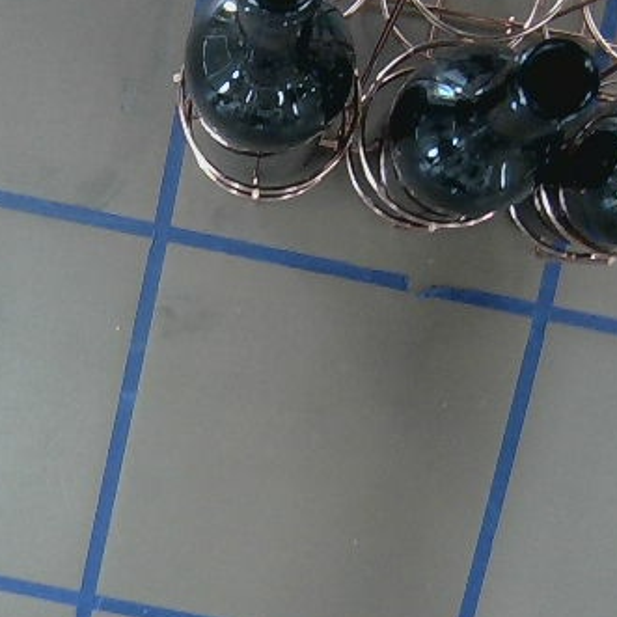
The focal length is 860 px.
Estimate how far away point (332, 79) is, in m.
0.346
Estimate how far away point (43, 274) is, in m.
0.523
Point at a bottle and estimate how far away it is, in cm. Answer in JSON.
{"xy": [258, 84], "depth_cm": 33.5}
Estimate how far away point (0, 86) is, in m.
0.510
